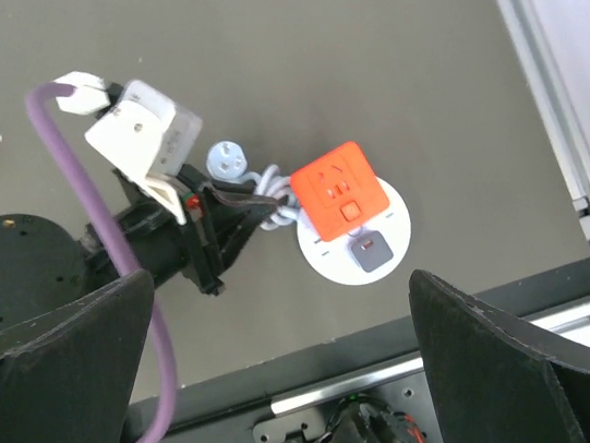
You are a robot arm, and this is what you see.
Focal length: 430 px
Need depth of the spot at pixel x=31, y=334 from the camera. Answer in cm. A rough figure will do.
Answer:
roughly 9 cm
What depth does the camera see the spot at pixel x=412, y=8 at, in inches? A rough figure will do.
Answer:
roughly 16 in
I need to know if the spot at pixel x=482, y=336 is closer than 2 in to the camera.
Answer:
no
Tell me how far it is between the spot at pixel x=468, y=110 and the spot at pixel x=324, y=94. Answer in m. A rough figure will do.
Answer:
roughly 0.14 m
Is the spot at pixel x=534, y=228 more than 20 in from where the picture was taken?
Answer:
no
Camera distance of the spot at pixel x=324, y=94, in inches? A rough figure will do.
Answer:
roughly 17 in
